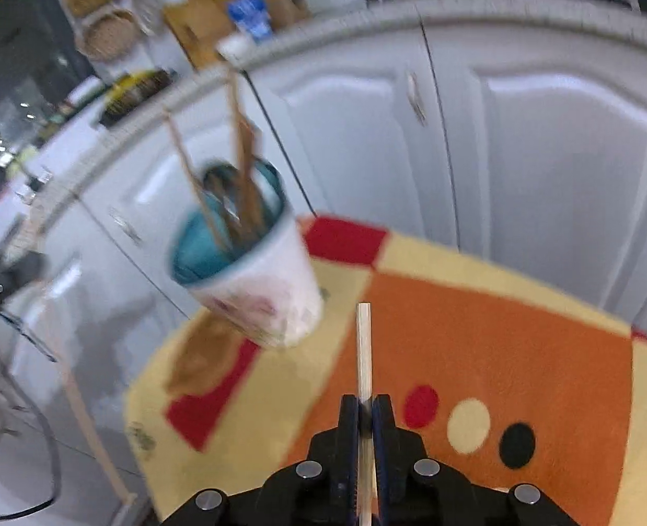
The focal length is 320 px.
The point at (267, 505) and the point at (480, 335): how much farther off is the second one?
0.179 m

Need depth of the point at (208, 512) from the camera.
0.053 m

Does the point at (198, 468) fall at a range of less than 0.2 m from the camera? (yes/no)
no

Of the two, the point at (475, 492) and the point at (575, 407), which is closest to the camera?
the point at (475, 492)

the depth at the point at (585, 282)?
0.493 m

Give the 3D distance separating the point at (475, 492) and the point at (585, 282).
0.654 m

How far apart, point to point, are the point at (480, 335) and the point at (575, 407)?
0.100 m

